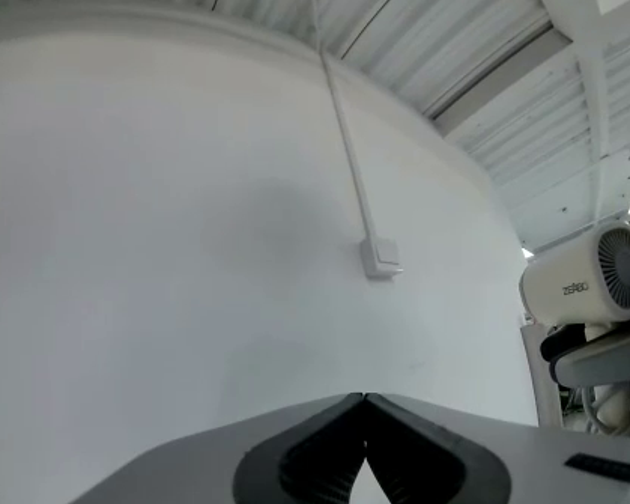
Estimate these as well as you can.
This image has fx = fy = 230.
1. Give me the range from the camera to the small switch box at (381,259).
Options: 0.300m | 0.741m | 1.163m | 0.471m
0.471m
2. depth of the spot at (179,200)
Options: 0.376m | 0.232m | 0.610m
0.376m
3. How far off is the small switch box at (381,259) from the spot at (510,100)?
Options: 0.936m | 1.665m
1.665m
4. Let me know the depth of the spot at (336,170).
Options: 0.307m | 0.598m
0.598m
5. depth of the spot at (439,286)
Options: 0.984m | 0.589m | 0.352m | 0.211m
0.589m
